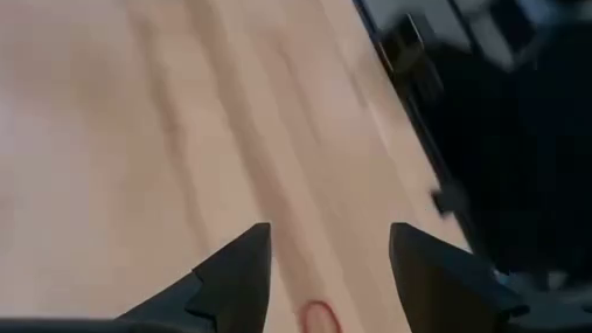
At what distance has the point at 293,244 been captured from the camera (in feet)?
0.895

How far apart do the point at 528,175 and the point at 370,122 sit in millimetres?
202

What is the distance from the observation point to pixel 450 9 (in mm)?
2125

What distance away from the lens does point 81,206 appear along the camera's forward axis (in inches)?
8.89

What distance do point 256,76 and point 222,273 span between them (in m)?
0.270

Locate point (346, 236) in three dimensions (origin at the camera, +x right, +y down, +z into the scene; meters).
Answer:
(0.039, 0.055, 0.294)

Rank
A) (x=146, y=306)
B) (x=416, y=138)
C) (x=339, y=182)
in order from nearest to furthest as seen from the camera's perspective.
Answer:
(x=146, y=306) → (x=339, y=182) → (x=416, y=138)

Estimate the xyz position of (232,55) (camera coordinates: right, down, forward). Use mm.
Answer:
(-53, -93, 323)

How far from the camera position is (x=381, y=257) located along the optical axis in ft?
0.982

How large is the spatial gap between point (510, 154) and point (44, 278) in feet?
1.436

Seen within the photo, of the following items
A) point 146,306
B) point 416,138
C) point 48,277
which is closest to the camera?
point 146,306

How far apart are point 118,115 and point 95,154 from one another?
34 millimetres

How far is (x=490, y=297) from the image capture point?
63 mm

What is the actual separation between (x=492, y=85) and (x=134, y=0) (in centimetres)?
39.4

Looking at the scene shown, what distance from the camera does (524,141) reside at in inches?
16.97

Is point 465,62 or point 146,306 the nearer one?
point 146,306

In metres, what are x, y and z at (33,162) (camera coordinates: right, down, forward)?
(-0.157, -0.002, 0.225)

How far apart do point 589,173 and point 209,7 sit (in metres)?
0.447

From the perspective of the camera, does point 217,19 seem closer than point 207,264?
No

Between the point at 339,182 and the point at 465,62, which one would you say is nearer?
the point at 339,182

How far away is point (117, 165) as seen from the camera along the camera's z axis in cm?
24.5

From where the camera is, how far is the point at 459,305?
0.069 metres

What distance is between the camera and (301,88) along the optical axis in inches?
13.38
